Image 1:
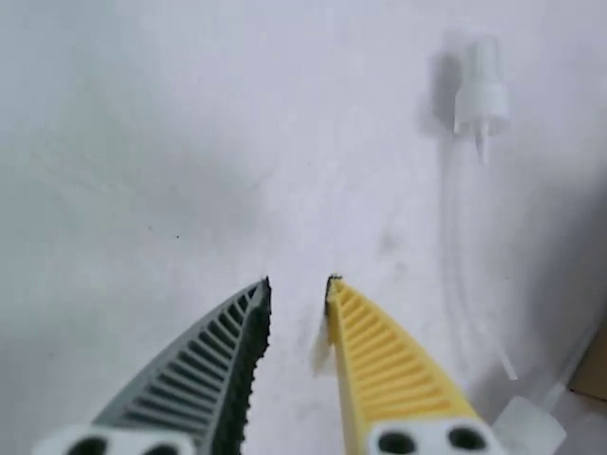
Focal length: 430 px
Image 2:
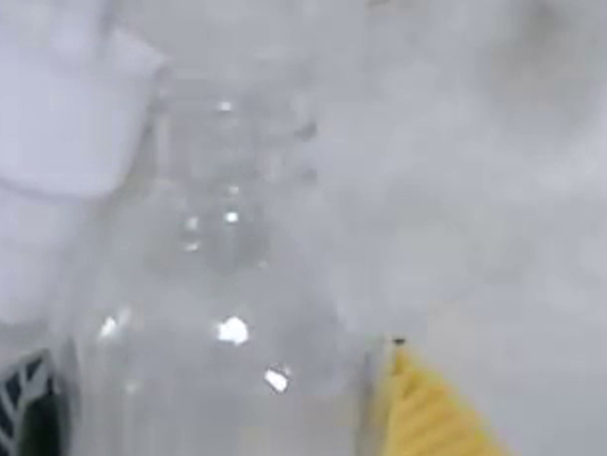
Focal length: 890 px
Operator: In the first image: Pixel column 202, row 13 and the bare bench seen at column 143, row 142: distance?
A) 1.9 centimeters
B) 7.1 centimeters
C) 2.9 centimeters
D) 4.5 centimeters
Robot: B
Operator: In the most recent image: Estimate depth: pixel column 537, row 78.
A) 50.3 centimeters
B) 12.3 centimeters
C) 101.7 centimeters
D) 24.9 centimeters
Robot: B
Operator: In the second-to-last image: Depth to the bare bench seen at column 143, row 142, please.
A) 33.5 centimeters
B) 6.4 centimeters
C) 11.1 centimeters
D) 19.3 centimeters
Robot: D
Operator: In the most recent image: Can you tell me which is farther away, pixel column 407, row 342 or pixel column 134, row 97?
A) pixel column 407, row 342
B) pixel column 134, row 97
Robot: A
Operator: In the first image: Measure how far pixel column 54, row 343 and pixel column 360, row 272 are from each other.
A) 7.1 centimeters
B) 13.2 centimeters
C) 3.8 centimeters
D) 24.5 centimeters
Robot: B
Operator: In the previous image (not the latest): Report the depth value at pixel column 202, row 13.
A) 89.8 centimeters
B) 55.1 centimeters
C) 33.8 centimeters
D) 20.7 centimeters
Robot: D
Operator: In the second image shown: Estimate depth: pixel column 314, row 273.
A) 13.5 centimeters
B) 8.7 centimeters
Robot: A
